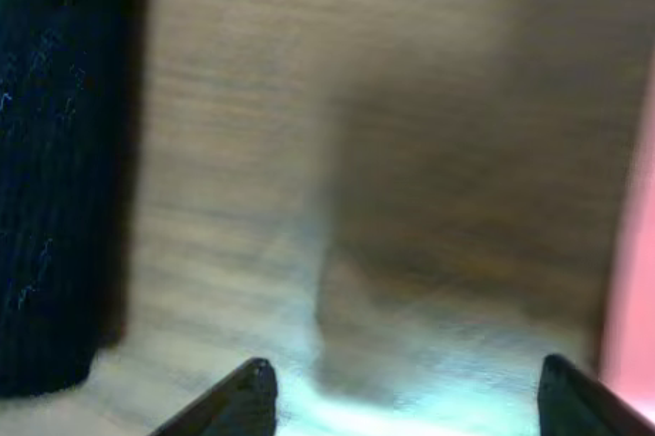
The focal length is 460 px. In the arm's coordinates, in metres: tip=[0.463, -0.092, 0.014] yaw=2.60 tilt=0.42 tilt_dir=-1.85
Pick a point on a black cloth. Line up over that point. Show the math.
Black cloth: at (34, 16)
Going straight down, the gripper lands at: (402, 348)
Offset right in the image ~ -0.088 m
Offset up in the image ~ 0.080 m
Image right, in the arm's axes = (cos(yaw), sin(yaw)) = (cos(2.60), sin(2.60)) = (-0.857, 0.516)
Image up, in the arm's axes = (-sin(yaw), cos(yaw)) = (-0.516, -0.857)
Move = offset right * image right + offset up * image up = -0.088 * (-0.857, 0.516) + 0.080 * (-0.516, -0.857) = (0.034, -0.114) m
Target = tip + move = (0.463, -0.092) + (0.034, -0.114) = (0.497, -0.206) m
Distance to move = sqrt(0.034**2 + (-0.114)**2) = 0.119 m
Lined up before moving (within 0.02 m)? 0.119 >= 0.02, so no
